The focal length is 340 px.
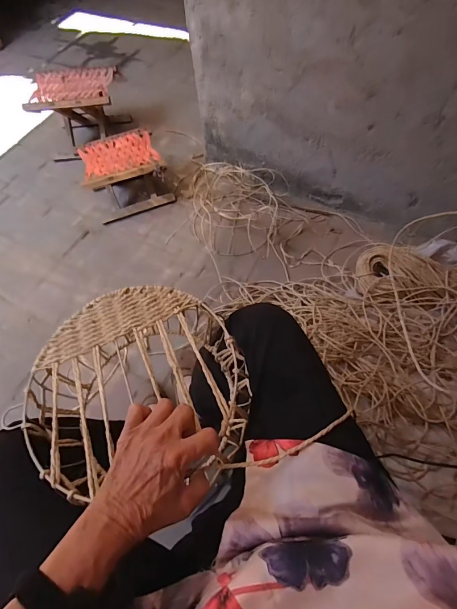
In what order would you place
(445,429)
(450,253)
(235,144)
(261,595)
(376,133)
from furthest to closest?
(235,144)
(450,253)
(376,133)
(445,429)
(261,595)

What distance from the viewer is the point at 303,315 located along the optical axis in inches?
39.44

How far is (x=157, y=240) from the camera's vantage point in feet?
3.981

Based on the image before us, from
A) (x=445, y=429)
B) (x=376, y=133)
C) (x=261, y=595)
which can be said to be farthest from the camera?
(x=376, y=133)

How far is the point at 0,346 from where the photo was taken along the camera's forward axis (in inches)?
40.20

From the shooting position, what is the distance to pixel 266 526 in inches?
13.23

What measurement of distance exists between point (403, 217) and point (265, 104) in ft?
1.905

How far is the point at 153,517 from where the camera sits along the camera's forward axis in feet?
1.005

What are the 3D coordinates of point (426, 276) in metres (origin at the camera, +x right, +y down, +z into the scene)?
(0.577, -0.082, 0.986)

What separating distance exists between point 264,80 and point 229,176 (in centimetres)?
38.5

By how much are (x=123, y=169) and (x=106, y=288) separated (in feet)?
1.351

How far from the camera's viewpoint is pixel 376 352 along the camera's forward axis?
0.920m

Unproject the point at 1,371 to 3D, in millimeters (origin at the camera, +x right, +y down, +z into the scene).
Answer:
(-664, 196, 989)

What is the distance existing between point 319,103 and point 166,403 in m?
0.969

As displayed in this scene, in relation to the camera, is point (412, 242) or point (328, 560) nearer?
point (328, 560)

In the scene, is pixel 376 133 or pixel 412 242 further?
pixel 412 242

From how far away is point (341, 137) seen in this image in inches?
40.80

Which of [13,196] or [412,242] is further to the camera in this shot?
[13,196]

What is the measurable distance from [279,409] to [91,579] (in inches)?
10.98

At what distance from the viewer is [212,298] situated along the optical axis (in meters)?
1.016

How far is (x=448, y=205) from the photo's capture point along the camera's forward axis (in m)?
0.984

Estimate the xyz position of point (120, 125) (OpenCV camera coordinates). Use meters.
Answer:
(-0.505, -0.836, 1.574)

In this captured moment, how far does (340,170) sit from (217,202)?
0.445 metres
